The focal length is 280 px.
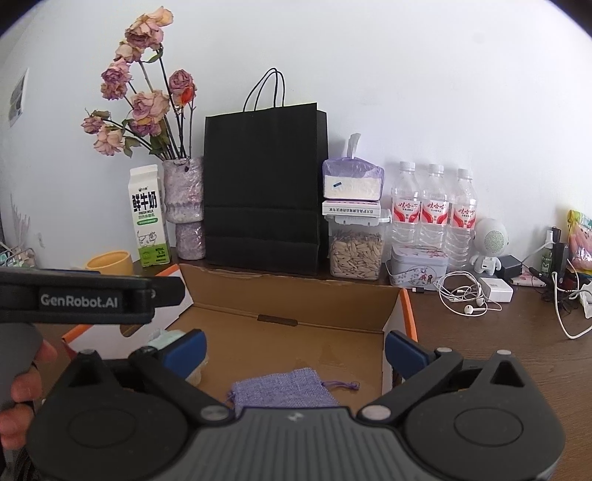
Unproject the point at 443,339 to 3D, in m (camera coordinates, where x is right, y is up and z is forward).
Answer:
(0.199, -0.097, 0.327)

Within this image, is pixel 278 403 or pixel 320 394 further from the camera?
pixel 320 394

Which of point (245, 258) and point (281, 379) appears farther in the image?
point (245, 258)

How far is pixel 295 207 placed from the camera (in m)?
0.50

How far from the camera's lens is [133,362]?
75 mm

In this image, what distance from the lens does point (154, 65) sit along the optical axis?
0.56 meters

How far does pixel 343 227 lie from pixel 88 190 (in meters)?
0.96

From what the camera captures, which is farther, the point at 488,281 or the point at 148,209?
the point at 148,209

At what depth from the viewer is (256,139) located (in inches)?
19.12

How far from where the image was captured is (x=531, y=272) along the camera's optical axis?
0.47 metres

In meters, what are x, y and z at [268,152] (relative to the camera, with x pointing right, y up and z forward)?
(-0.054, 0.217, 0.485)

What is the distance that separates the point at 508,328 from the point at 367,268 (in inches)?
10.94

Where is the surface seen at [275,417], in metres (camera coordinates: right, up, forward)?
(-0.005, -0.033, 0.054)

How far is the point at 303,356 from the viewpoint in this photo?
12.18 inches

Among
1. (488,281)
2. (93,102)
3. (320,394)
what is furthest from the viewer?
(93,102)

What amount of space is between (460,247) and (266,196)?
40.8cm

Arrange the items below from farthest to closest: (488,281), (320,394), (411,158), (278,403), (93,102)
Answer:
(93,102) → (411,158) → (488,281) → (320,394) → (278,403)

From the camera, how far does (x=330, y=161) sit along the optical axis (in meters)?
0.43

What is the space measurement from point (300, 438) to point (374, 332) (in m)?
0.32

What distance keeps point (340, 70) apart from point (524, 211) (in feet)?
1.71

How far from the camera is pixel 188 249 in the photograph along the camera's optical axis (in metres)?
0.61

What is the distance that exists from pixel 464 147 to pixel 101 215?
3.725 feet

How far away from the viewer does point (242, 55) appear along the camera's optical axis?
1.673 feet
